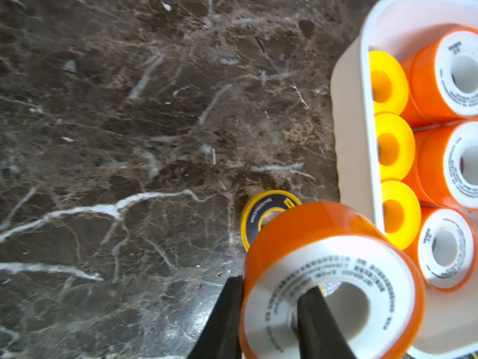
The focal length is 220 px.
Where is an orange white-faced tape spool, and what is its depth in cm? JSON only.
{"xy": [338, 248], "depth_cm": 7.5}
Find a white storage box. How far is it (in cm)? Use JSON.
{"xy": [474, 317], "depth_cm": 17.7}
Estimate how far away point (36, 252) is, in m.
0.153
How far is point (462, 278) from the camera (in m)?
0.204
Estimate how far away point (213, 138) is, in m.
0.183
